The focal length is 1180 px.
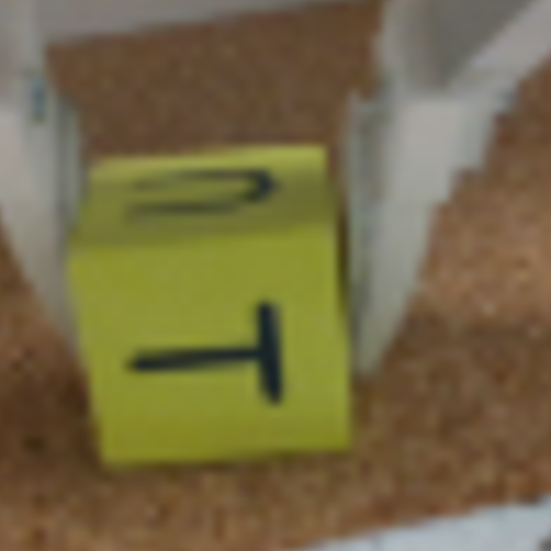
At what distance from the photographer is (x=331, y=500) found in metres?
0.152

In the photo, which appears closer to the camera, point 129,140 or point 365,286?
point 365,286

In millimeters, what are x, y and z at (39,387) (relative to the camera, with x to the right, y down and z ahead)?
(-37, 18, 187)

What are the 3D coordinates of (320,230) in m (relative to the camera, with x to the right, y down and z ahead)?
(0.006, -0.006, 0.155)

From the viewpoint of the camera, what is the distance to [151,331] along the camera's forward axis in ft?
0.525

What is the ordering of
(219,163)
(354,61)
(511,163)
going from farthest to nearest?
1. (354,61)
2. (511,163)
3. (219,163)

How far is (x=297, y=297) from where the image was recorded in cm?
15.9

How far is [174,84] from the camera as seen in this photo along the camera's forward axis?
0.349 metres

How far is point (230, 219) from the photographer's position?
0.530 feet

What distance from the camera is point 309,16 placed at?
40.9 cm

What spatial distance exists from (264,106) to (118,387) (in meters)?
0.168

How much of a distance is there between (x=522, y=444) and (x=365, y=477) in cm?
2.2

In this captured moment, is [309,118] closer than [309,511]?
No

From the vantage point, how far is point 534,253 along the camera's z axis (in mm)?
213

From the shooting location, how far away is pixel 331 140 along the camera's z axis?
0.287 meters

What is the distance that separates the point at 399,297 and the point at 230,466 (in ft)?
0.111

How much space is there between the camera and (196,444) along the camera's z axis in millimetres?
166

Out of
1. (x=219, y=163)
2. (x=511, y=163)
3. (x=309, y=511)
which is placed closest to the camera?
(x=309, y=511)

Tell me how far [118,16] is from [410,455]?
29.8 cm

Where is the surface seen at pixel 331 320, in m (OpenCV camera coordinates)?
(0.008, 0.006, 0.160)

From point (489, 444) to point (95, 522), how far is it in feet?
0.175

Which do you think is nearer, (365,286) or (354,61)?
(365,286)

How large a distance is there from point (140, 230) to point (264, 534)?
4.4cm
